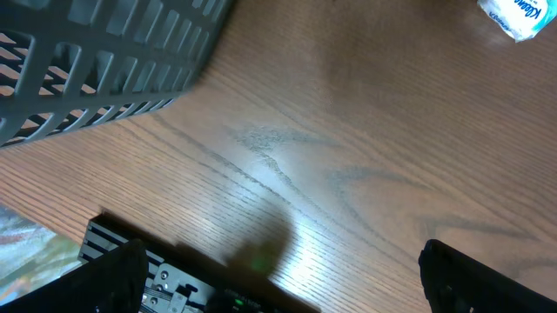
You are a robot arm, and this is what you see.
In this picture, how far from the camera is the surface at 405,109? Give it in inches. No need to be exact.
Around 11 in
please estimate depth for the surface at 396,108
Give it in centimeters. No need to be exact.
Around 29 cm
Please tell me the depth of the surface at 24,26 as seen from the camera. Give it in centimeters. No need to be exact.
Around 10 cm
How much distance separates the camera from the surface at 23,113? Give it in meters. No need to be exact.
Around 0.13 m
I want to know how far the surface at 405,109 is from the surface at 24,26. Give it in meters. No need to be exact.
Around 0.29 m
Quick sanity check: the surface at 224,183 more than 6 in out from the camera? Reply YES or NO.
YES
